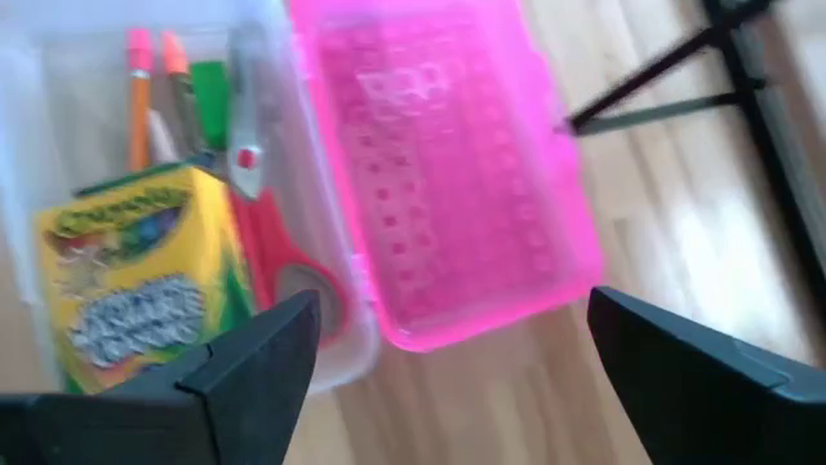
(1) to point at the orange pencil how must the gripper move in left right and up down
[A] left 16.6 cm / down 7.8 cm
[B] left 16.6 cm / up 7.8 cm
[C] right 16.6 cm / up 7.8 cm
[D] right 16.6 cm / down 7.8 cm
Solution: [B]
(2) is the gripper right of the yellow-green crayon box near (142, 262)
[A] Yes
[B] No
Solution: [A]
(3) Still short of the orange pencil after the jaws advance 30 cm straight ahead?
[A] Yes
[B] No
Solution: [B]
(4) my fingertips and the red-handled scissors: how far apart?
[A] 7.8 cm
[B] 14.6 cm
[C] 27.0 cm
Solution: [B]
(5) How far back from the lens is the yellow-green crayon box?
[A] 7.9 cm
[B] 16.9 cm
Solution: [B]
